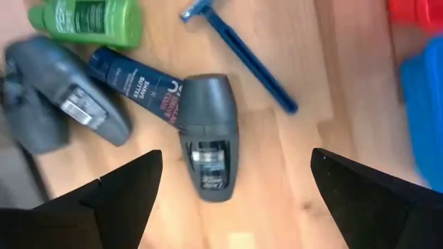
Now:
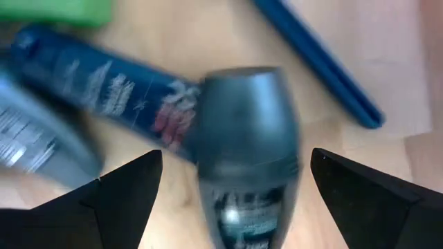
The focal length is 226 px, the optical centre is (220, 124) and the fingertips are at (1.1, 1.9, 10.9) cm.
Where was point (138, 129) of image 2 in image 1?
[151, 108]
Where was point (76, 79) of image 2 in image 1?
[119, 78]
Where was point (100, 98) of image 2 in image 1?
[131, 89]
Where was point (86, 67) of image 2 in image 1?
[127, 71]
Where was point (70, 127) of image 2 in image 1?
[114, 106]
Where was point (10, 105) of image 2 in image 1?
[84, 91]
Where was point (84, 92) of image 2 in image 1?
[123, 85]
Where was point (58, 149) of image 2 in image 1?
[108, 118]
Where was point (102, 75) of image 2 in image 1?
[134, 76]
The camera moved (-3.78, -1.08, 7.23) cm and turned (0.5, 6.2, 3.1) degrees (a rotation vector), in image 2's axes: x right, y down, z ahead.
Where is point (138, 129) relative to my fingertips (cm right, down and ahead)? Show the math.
Match in image 1: (151, 108)
Lens distortion: small
Without the rotation = (151, 108) rotated by (-0.5, -6.2, -3.1) degrees = (123, 114)
Parallax in x = 123 - 138 = -15 px
Pixels from centre = 123 - 220 = -97 px
Depth = (focal length · move right - pixels from centre · move ahead) / parallax = (226 · (-3.78) - (-97) · 7.23) / (-15) = (-854.28 - (-701.31)) / (-15) = -152.97 / (-15) = 10.2 cm
Right of the camera = (x - centre x) · depth / focal length = (138 - 220) · 10.2 / 226 = -3.7 cm
Down from the camera = (y - centre y) · depth / focal length = (129 - 124) · 10.2 / 226 = 0.2 cm
From the fingertips = (right, down, depth) - fingertips = (-3.7, 0.2, 10.2) - (1.1, 1.9, 10.9) = (-4.8, -1.7, -0.7) cm
Is that point where the fingertips would close? maybe
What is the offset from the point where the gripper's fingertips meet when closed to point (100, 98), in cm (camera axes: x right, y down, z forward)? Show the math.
Match in image 1: (131, 89)
Lens distortion: small
Without the rotation = (131, 89) rotated by (-0.5, -6.2, -3.1) degrees = (100, 95)
Parallax in y = 95 - 98 = -3 px, too small to triangulate
Depth ≈ 10.3 cm
Right of the camera = (x - centre x) · depth / focal length = (100 - 220) · 10.3 / 226 = -5.5 cm
Down from the camera = (y - centre y) · depth / focal length = (98 - 124) · 10.3 / 226 = -1.2 cm
From the fingertips = (right, down, depth) - fingertips = (-5.5, -1.2, 10.3) - (1.1, 1.9, 10.9) = (-6.6, -3.1, -0.6) cm
Is that point where the fingertips would close? no
